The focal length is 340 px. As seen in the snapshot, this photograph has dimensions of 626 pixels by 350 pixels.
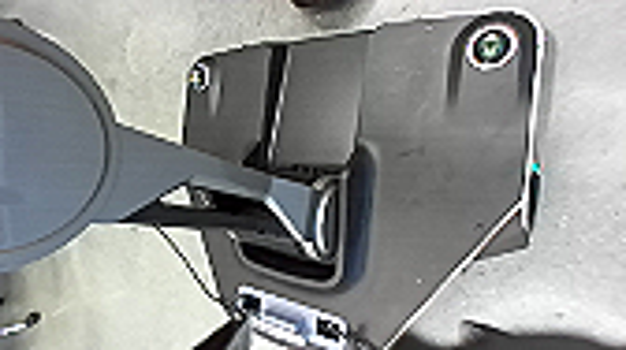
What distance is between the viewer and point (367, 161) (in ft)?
1.621

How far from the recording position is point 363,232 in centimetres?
48.7

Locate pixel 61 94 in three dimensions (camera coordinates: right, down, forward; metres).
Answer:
(-0.153, -0.049, 0.205)

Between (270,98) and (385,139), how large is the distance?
252 mm

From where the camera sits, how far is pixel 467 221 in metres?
0.429

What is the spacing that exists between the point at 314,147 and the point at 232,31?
59.2 cm

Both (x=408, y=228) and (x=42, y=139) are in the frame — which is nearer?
(x=42, y=139)

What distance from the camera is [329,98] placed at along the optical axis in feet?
1.949

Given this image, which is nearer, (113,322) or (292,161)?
(292,161)

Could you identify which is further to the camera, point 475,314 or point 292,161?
point 475,314

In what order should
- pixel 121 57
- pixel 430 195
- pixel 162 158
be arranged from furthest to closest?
pixel 121 57
pixel 430 195
pixel 162 158

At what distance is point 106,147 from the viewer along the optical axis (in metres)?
0.228

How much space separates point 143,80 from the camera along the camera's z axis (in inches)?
48.59

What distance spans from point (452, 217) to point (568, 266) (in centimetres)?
35.1

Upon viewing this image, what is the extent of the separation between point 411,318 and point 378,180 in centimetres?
19.3

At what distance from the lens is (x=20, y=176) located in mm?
190

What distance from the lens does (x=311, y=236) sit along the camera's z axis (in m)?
0.448

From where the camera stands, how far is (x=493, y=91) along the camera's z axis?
16.69 inches

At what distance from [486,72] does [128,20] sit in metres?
1.298

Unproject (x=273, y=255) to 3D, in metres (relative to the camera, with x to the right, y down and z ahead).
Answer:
(-0.070, 0.147, 0.618)

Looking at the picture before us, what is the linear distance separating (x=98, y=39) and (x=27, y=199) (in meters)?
1.475

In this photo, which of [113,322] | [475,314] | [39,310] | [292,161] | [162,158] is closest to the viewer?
[162,158]

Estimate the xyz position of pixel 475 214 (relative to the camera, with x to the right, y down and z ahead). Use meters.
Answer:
(0.206, 0.050, 0.426)
